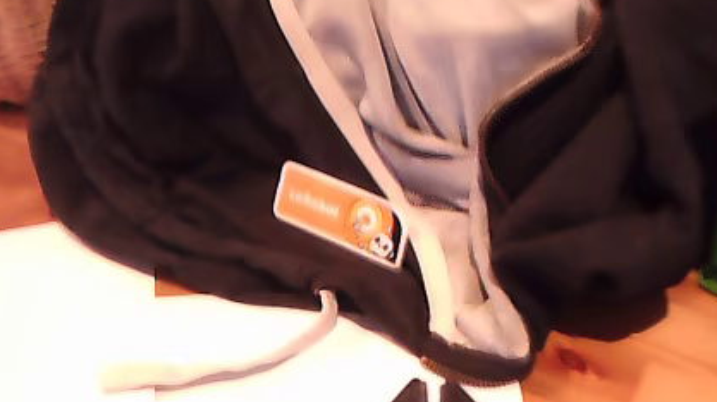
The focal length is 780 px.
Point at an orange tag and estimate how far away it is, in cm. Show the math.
Pixel: (337, 212)
Endpoints: (331, 241), (355, 186)
Apparent size = sqrt((355 - 331)^2 + (241 - 186)^2) = 60 px
Real size ≈ 3.7 cm
Distance = focal length * real size / apparent size = 780 * 3.7 / 60 = 48.1 cm
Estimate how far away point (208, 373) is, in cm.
39.0
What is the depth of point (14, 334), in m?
0.421
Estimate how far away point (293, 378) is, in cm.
39.0
